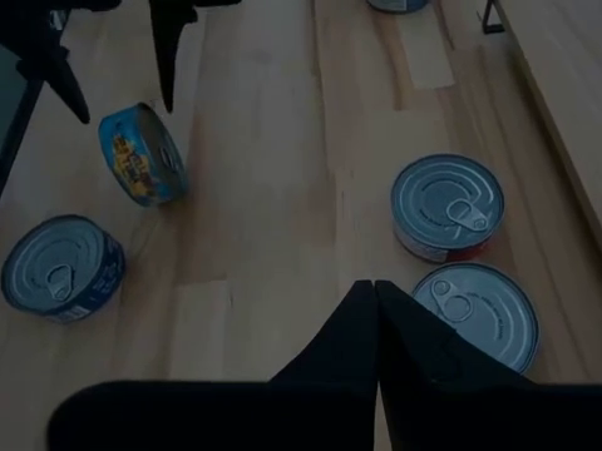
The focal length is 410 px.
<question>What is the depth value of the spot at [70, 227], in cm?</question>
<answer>The spot at [70, 227] sits about 35.8 centimeters away.</answer>
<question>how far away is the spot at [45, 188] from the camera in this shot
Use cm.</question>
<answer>The depth is 42.7 centimeters.</answer>
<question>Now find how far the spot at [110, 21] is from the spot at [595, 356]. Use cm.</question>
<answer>The distance is about 64.7 centimeters.</answer>
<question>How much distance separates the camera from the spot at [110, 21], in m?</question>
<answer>It's roughly 0.556 meters from the lens.</answer>
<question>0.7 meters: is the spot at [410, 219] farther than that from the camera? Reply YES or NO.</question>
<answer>NO.</answer>
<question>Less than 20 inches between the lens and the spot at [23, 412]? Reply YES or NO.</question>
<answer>YES.</answer>
